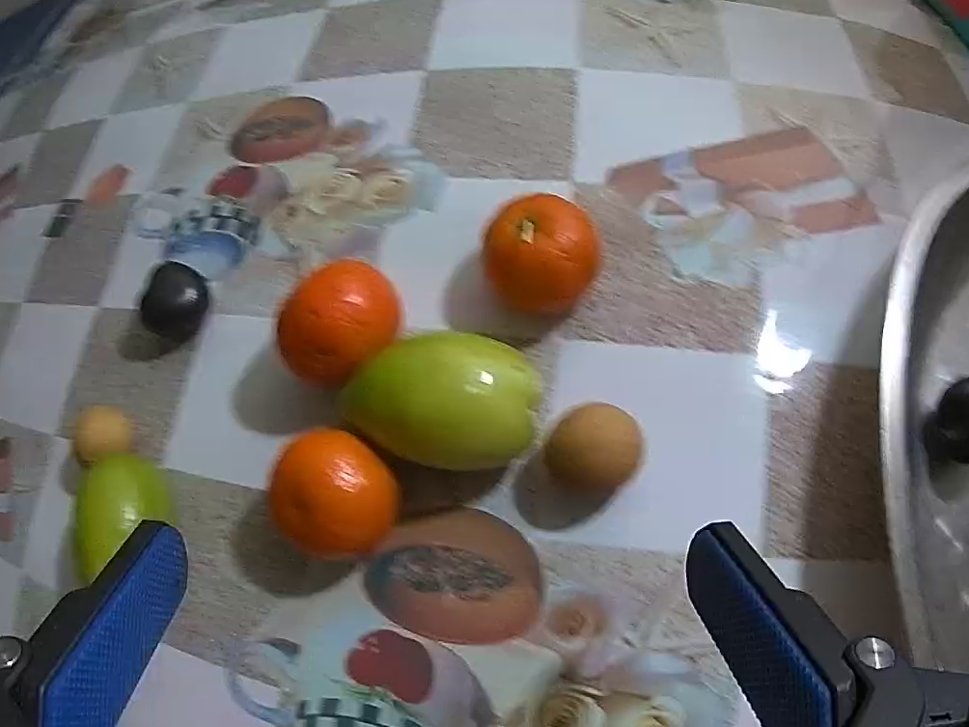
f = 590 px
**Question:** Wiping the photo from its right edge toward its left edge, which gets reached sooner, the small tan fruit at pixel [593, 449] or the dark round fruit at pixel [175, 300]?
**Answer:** The small tan fruit

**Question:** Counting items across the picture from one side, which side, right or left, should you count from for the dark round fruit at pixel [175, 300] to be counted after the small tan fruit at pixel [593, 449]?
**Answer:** Right

